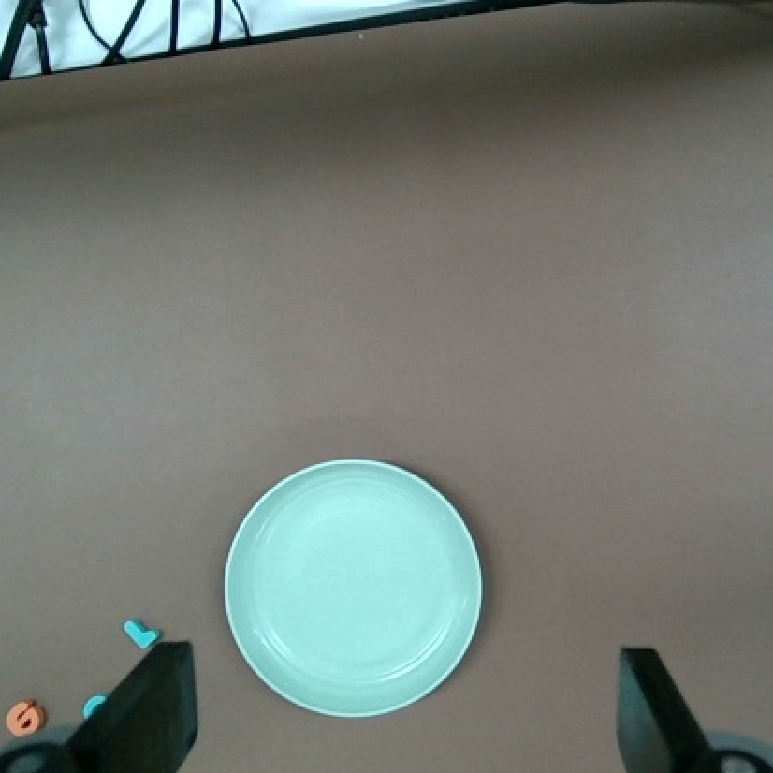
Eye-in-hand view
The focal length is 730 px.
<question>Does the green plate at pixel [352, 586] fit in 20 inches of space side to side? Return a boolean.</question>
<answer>true</answer>
